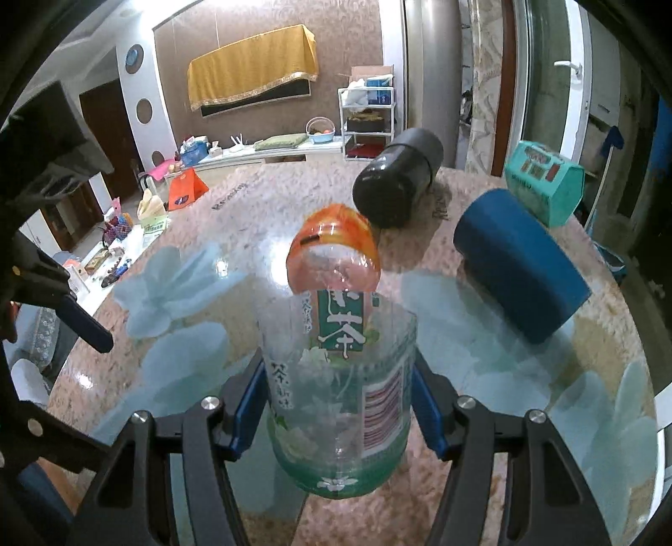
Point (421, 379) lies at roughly 9 centimetres from the camera.
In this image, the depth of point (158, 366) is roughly 17 centimetres.
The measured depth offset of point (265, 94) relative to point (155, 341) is 130 centimetres.
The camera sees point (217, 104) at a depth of 154 centimetres.
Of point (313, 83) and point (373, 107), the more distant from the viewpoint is point (313, 83).
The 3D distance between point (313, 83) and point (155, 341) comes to 193 centimetres.
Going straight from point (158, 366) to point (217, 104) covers 223 centimetres.
